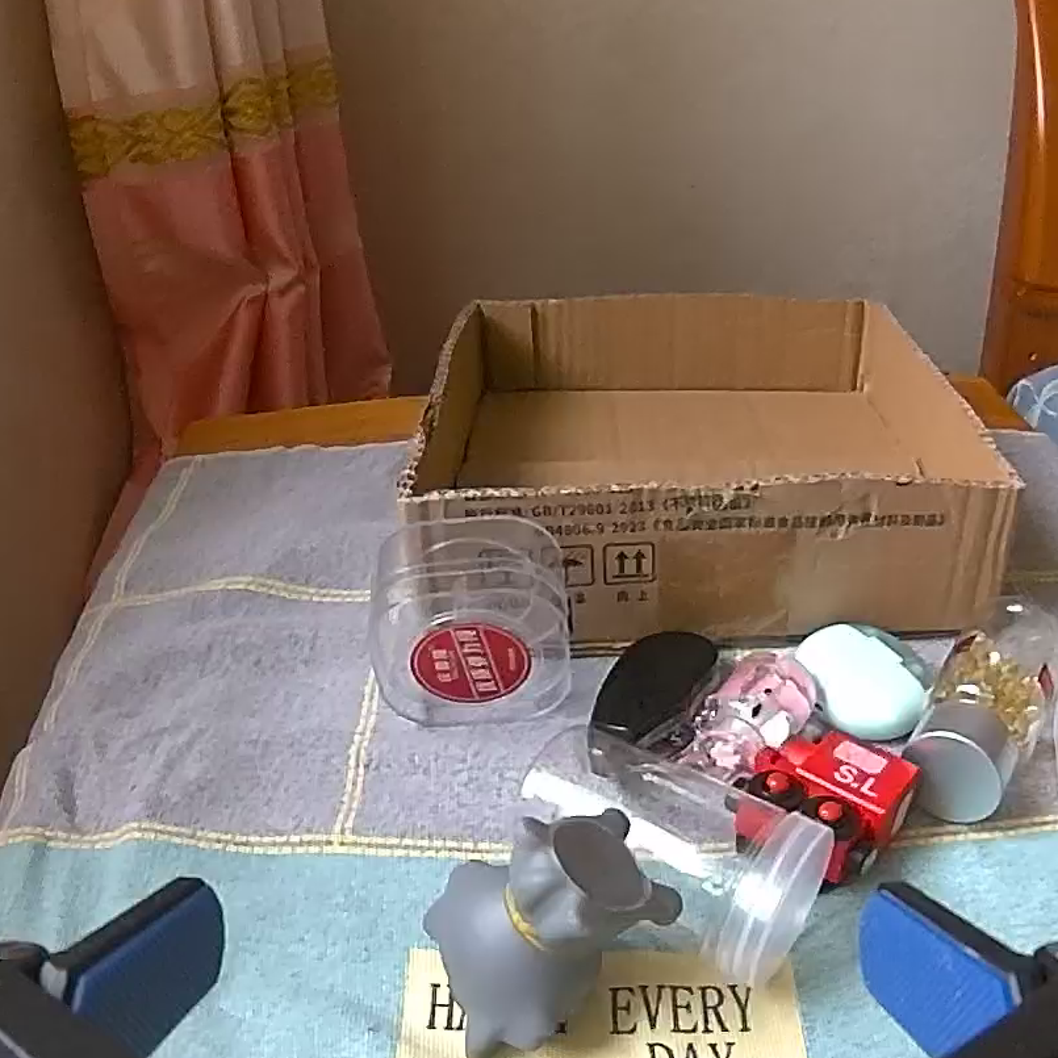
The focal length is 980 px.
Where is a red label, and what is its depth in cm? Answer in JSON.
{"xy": [471, 660], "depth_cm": 35.7}
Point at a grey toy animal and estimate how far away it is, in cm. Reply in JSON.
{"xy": [522, 933], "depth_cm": 24.9}
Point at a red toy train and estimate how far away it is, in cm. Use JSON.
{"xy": [851, 785], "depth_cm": 31.0}
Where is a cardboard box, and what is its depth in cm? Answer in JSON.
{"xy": [719, 429], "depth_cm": 54.4}
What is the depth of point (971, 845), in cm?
32.1
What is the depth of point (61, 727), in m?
0.383
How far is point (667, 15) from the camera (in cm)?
87.9
